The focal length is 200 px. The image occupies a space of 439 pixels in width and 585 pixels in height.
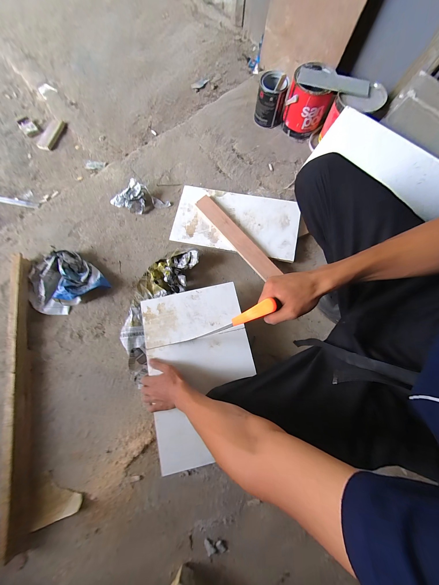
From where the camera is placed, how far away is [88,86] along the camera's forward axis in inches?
35.37

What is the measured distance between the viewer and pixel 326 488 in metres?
0.171

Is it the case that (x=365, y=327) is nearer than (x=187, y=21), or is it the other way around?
(x=365, y=327)

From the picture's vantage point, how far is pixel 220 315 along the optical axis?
55.3 centimetres

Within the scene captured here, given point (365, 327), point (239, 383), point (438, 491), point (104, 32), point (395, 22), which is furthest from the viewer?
point (104, 32)

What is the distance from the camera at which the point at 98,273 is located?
0.646 meters

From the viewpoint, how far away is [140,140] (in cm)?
84.4

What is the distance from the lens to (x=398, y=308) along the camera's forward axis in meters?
0.368

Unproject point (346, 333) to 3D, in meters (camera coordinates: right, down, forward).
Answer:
(0.252, 0.081, 0.391)

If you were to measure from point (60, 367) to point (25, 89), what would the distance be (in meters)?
1.281

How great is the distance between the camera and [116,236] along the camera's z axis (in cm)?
69.9

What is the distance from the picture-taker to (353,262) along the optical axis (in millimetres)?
291

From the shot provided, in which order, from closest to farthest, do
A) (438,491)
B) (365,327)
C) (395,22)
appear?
(438,491) < (365,327) < (395,22)

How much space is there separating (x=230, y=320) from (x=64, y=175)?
0.894 meters

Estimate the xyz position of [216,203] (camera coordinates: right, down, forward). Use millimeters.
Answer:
(-12, -310, 689)

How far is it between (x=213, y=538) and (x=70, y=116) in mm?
1596

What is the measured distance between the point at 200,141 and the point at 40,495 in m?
1.250

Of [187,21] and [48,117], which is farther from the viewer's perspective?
[187,21]

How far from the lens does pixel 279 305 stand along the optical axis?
0.312 metres

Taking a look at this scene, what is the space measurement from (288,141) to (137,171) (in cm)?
62.6

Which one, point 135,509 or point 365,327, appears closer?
point 365,327

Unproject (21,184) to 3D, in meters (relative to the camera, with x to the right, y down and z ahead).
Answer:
(-0.794, -0.435, 0.790)

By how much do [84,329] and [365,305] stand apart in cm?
76.3
